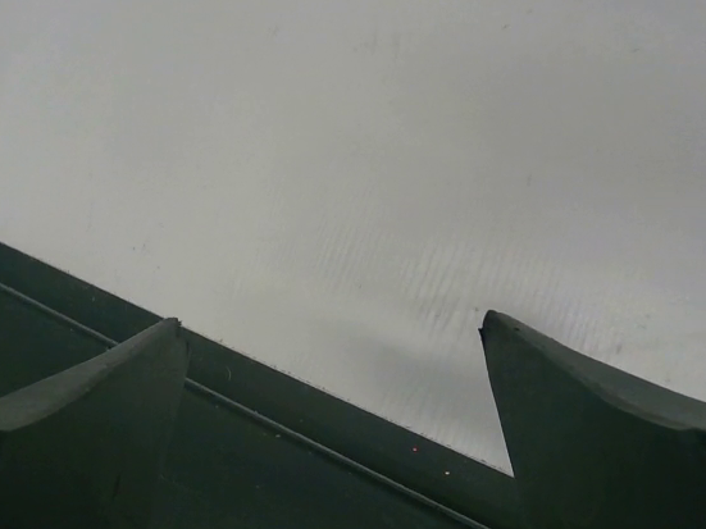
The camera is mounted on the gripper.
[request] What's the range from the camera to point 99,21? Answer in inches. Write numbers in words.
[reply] Sixteen inches.
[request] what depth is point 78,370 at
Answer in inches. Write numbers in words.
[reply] Four inches.
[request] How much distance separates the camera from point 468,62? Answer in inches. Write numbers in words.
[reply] Thirteen inches.
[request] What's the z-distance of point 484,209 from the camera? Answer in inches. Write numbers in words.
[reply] Twelve inches.
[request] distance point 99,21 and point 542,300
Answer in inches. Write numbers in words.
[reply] Sixteen inches.
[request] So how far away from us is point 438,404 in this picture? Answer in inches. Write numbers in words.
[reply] Twelve inches.
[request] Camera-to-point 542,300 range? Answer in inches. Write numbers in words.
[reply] Twelve inches.
